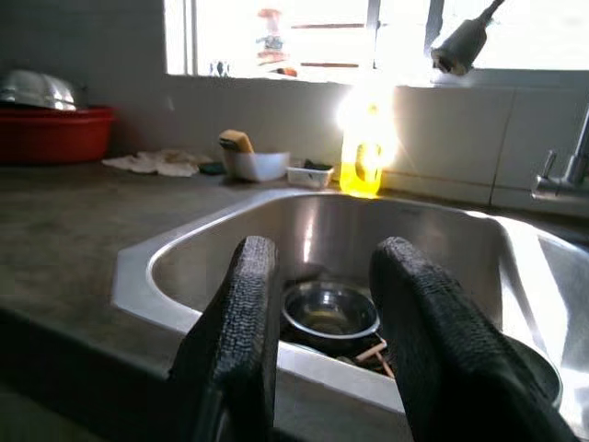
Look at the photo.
Q: Could you estimate how far the yellow bottle is from the camera, in millimetres? Digits only.
A: 655
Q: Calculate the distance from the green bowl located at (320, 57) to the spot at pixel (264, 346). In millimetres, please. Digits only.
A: Can't see any green bowl.
Q: The spot at pixel (323, 416) is how far from the spot at pixel (274, 186), in millimetres? Digits only.
A: 528
Q: Where in the image do you see a small tray, and how far from the camera (in millimetres)?
A: (309, 173), 687 mm
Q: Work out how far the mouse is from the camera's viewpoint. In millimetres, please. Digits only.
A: Can't see any mouse.
Q: Give a pixel on a white bowl, and its distance along the optical axis in millimetres.
A: (257, 164), 687 mm
